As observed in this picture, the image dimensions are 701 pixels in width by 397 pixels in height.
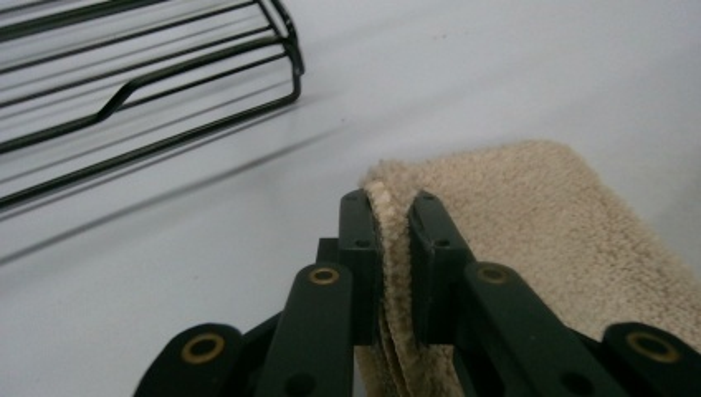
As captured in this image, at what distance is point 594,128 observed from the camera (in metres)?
0.186

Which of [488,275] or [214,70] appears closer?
[488,275]

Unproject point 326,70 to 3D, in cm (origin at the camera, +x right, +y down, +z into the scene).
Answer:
(-1.2, -6.9, 19.3)

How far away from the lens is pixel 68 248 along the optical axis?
14.4cm

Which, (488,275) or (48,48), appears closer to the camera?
(488,275)

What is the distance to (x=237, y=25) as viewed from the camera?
20.3 cm

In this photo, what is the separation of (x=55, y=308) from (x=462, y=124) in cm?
19.2

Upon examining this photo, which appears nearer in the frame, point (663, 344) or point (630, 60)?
point (663, 344)

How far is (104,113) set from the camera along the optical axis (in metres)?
0.167

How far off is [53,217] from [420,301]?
6.18 inches

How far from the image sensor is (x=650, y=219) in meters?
0.166

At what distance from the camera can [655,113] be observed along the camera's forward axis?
19.3cm

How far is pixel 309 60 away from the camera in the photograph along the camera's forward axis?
19.5cm

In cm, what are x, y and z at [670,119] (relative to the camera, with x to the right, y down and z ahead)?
(17.4, -4.2, 19.2)

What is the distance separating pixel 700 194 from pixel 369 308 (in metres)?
0.192

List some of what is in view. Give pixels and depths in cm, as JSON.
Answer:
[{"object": "basket", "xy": [141, 91], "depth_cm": 17.9}, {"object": "towel", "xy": [548, 224], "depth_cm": 13.6}]

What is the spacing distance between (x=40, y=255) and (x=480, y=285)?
16.7cm

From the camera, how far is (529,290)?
66 mm
